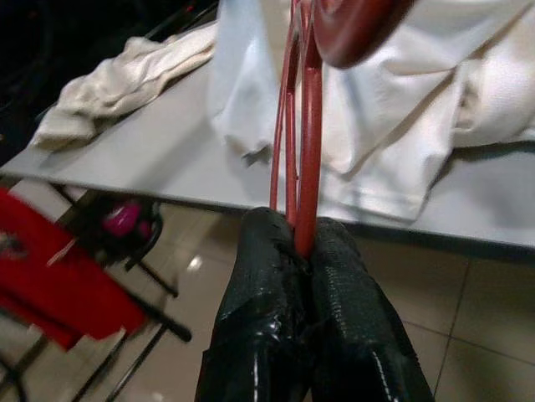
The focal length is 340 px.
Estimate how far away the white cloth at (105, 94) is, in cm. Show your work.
Physical size ~ 41.6 cm
Opposite edges: (34, 145), (197, 29)
Size in the image = sqrt((197 - 34)**2 + (145 - 29)**2) = 200 px
Distance from the camera = focal length * physical size / size in the image = 340 * 41.6 / 200 = 70.7 cm
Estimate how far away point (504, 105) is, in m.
0.170
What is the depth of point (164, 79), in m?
0.674
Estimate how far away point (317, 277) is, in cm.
6.8
